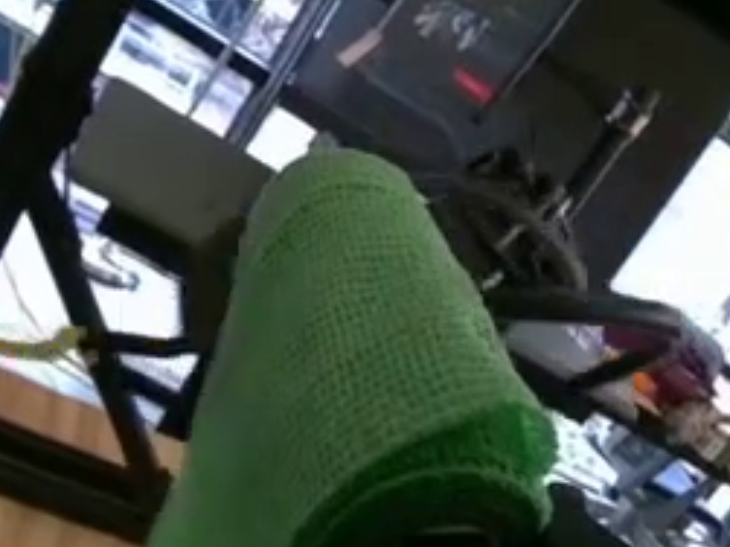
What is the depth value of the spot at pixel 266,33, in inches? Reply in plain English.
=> Seen from the camera, the spot at pixel 266,33 lies at a depth of 137.9 inches.
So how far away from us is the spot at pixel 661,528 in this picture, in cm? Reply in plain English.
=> The range from the camera to the spot at pixel 661,528 is 367.7 centimeters.
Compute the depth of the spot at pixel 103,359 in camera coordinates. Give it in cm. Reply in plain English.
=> The spot at pixel 103,359 has a depth from the camera of 68.4 centimeters.
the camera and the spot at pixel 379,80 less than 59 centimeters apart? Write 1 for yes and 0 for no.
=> 0
